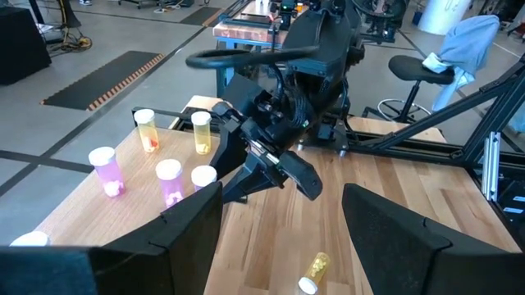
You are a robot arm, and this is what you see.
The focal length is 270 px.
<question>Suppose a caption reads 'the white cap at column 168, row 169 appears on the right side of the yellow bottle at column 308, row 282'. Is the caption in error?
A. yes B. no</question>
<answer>A.</answer>
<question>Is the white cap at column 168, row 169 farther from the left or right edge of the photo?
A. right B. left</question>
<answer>A.</answer>
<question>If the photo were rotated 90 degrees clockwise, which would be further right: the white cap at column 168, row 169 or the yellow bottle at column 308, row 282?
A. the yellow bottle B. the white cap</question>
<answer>B.</answer>
